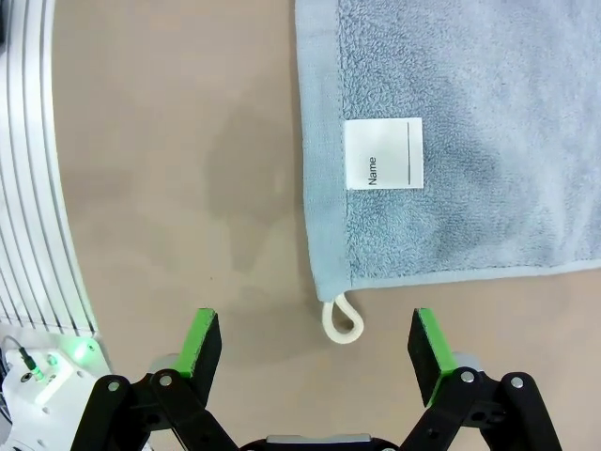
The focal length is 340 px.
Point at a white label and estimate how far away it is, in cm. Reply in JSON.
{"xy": [384, 153], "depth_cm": 14.7}
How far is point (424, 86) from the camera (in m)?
0.136
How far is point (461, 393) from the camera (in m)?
0.087
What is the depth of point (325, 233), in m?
0.160
